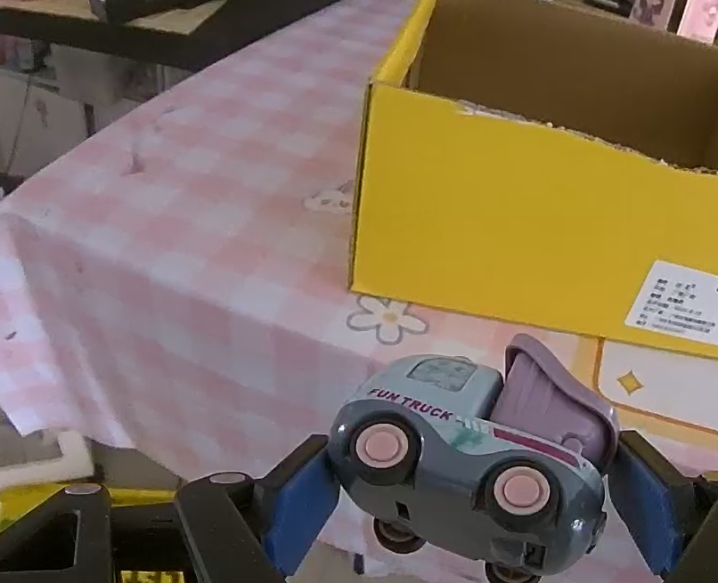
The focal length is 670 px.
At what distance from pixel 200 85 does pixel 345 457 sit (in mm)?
463

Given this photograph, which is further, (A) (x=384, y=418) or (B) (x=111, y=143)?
(B) (x=111, y=143)

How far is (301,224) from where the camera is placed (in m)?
0.39

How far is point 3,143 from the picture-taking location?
1338 millimetres

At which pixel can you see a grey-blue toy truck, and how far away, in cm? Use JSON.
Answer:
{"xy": [466, 463], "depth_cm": 11.5}

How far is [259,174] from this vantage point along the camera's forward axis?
423mm

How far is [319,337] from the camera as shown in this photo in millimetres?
320

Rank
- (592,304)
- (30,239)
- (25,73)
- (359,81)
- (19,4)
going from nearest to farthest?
(592,304) < (30,239) < (359,81) < (19,4) < (25,73)

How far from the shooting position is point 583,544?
11.3 cm

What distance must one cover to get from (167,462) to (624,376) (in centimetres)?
33.4

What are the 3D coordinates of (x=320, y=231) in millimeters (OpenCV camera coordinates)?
(-23, -34, 383)

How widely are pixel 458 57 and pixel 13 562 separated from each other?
439 mm

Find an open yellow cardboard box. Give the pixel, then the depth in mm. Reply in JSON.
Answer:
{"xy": [565, 214], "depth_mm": 287}

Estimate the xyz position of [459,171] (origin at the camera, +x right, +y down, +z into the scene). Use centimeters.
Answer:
(4.2, -5.2, 28.1)

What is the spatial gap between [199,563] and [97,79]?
1209 millimetres

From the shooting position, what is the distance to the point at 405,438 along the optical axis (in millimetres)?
121

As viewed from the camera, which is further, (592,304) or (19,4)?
(19,4)

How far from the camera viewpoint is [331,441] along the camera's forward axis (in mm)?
128

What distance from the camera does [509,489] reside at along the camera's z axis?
110 millimetres
